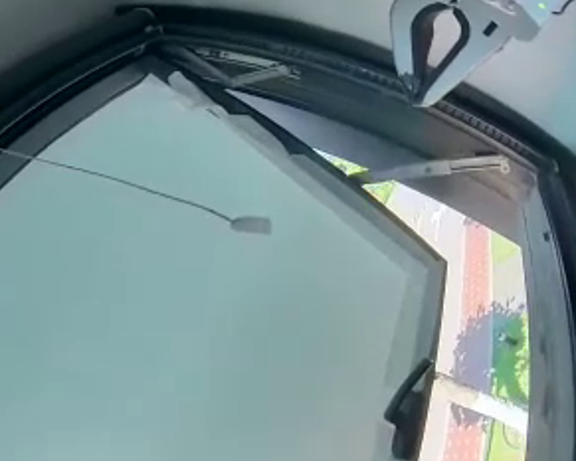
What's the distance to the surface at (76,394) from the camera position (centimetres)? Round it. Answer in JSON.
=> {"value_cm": 27}
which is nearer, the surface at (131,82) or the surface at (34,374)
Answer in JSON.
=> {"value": "surface at (34,374)"}
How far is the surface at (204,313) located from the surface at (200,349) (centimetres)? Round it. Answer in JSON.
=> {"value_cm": 5}
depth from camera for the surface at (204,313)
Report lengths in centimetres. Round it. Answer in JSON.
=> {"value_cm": 39}
